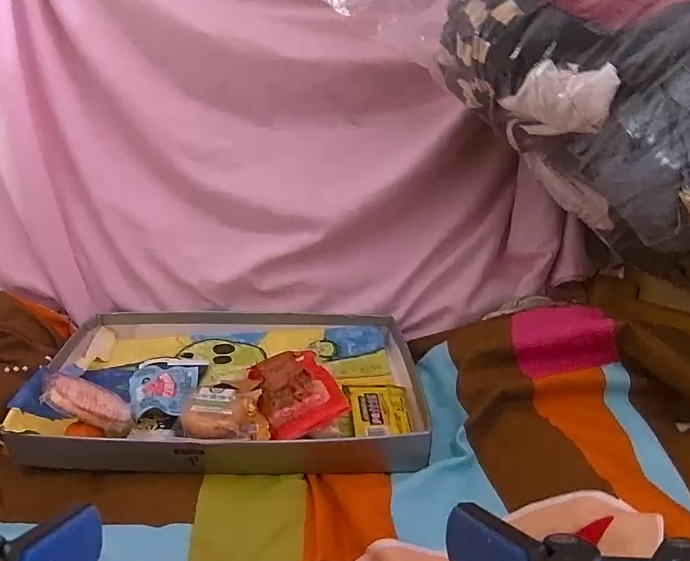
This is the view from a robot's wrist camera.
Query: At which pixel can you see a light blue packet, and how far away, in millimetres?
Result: x=161, y=385, 455 mm
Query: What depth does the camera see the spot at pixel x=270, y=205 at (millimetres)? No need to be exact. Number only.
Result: 609
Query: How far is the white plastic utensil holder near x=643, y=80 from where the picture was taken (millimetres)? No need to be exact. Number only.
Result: Not in the image.
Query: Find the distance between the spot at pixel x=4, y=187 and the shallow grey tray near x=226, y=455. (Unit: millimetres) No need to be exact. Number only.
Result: 464
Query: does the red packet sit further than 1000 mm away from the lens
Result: No.
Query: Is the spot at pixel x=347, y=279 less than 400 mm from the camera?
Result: No.
